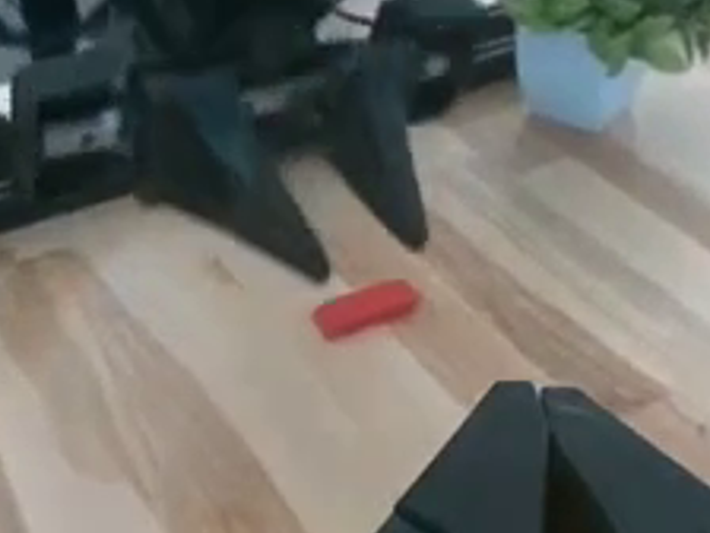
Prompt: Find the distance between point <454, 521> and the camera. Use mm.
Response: 73mm

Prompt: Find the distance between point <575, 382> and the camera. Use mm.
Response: 459mm

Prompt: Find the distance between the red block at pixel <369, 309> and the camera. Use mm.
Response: 500mm

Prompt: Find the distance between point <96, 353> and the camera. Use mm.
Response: 492mm

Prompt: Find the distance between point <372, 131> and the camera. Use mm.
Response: 386mm

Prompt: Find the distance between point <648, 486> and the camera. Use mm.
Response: 78mm

